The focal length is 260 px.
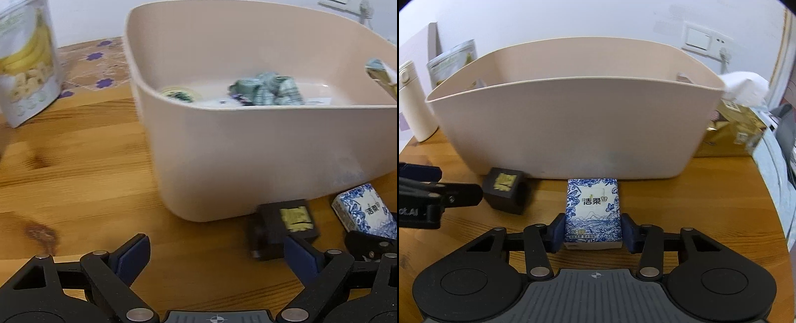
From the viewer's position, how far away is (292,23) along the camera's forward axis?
0.923 feet

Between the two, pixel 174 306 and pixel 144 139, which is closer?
pixel 174 306

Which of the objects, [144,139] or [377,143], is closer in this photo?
[377,143]

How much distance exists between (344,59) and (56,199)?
388mm

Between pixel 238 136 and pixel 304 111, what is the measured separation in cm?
3.3

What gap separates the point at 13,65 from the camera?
0.774 feet

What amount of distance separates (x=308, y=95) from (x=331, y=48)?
0.078 m

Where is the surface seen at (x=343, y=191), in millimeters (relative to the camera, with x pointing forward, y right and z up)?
(215, 133, -26)

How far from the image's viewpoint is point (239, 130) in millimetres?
115

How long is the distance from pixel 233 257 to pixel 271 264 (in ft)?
0.098

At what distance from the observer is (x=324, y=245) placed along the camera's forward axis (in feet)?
0.623

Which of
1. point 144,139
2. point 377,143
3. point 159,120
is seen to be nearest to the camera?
point 159,120

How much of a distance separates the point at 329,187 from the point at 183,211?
0.392ft

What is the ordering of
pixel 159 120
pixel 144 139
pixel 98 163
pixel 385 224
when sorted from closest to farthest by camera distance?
1. pixel 159 120
2. pixel 385 224
3. pixel 98 163
4. pixel 144 139

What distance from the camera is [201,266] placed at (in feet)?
0.587

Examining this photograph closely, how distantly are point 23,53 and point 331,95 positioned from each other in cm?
41.1

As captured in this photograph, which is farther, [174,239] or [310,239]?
[174,239]

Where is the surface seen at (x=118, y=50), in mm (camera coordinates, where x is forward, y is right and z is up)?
(411, -140, 191)

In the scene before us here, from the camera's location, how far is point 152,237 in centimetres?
19.2

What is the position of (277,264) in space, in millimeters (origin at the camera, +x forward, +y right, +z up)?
(179, 58, -77)

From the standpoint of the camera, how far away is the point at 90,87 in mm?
330

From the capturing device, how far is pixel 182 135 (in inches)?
4.76

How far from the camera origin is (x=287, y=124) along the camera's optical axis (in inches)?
4.61
